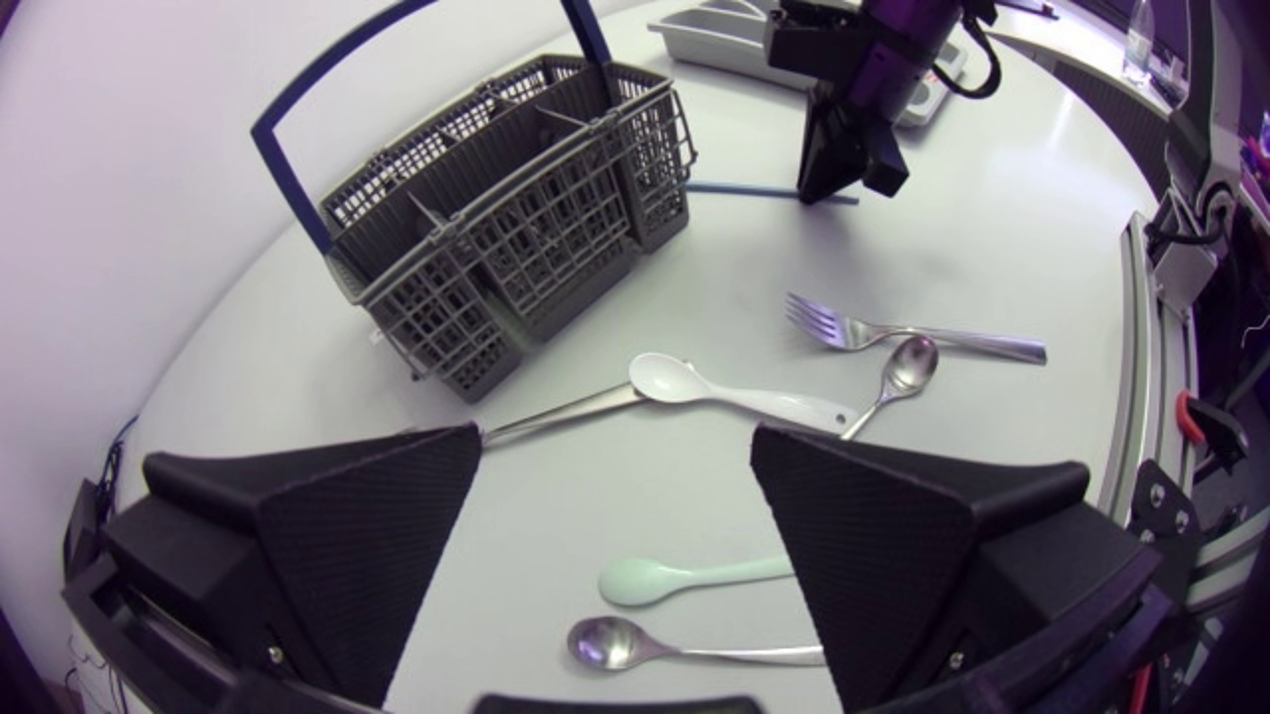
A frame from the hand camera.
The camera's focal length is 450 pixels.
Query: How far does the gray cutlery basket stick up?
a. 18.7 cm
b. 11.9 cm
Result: b
